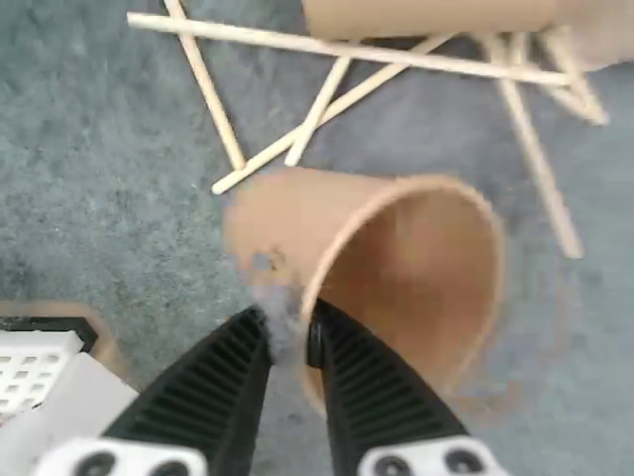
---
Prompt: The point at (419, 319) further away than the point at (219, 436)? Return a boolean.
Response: True

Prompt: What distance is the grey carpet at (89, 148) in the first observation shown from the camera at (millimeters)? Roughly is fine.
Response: 197

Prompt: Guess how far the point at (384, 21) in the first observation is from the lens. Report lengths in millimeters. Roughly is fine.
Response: 172

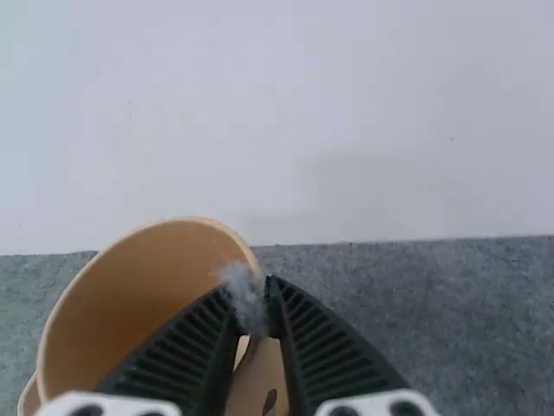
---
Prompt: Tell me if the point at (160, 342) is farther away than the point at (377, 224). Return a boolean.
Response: False

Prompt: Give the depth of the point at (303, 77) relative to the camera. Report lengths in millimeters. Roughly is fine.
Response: 300

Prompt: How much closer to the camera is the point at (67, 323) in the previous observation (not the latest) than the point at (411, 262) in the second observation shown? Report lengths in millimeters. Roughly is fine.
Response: 177

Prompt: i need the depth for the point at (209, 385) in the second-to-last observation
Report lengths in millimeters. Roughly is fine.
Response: 94

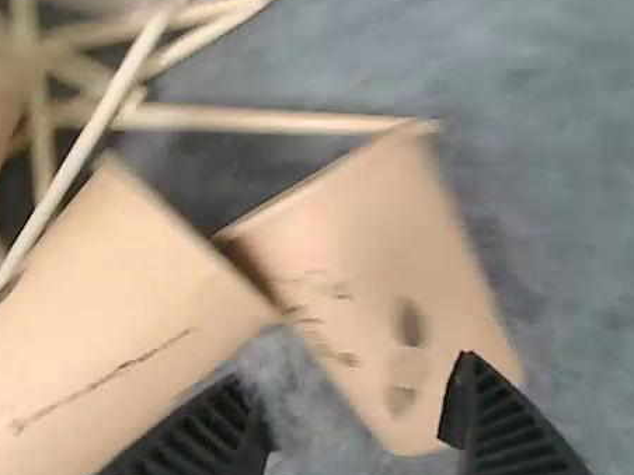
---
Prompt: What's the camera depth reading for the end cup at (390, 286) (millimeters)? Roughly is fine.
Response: 171

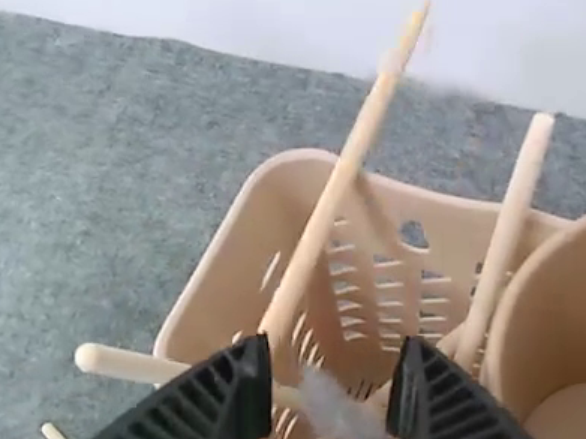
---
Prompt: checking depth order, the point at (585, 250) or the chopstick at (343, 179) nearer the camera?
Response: point at (585, 250)

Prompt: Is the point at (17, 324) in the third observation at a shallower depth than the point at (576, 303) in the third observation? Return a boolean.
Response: True

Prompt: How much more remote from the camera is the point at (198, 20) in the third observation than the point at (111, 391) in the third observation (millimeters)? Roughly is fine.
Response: 62

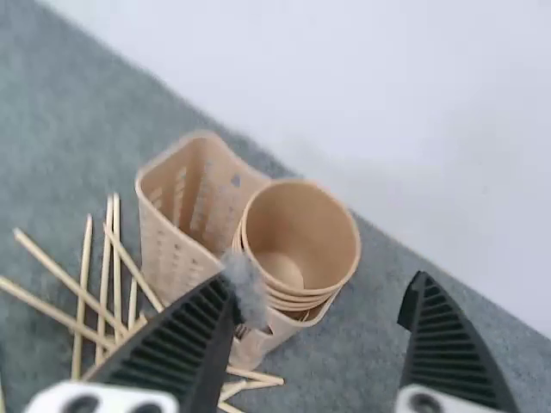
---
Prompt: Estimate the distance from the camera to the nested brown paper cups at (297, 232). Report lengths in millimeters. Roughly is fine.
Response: 293

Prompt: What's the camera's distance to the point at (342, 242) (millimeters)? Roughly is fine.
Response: 262

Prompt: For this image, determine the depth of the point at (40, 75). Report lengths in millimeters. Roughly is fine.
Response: 448

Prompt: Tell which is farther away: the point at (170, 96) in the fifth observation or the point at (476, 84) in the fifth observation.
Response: point at (170, 96) in the fifth observation

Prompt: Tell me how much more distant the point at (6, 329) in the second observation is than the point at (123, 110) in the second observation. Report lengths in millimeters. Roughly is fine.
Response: 71

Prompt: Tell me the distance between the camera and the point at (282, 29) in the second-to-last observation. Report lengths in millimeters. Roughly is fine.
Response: 379

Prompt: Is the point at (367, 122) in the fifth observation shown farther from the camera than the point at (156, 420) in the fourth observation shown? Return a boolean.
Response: True

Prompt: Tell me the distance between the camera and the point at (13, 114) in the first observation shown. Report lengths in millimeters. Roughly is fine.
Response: 188

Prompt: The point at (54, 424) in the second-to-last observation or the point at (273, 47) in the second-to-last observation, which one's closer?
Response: point at (54, 424) in the second-to-last observation

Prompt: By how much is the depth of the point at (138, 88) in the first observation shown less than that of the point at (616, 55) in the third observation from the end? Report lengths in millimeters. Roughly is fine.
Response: 49

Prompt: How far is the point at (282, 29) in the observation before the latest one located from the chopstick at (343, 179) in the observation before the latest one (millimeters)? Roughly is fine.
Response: 223

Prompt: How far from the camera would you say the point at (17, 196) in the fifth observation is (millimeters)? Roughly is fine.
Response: 374

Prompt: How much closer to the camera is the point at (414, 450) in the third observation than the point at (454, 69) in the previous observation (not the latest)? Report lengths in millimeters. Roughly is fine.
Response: 172

